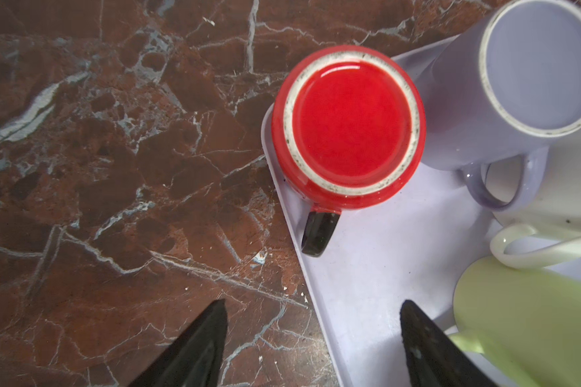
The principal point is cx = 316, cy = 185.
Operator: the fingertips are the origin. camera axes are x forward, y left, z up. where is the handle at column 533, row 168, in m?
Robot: 0.043, -0.134, 0.061
